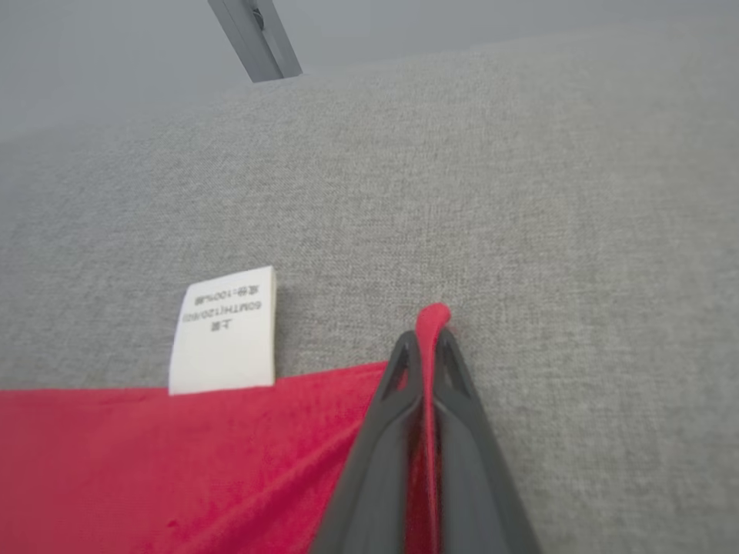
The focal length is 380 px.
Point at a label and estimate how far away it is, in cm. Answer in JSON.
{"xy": [225, 330], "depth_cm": 9.6}
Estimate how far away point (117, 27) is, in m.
0.440
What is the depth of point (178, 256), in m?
0.122
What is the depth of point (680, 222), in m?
0.096
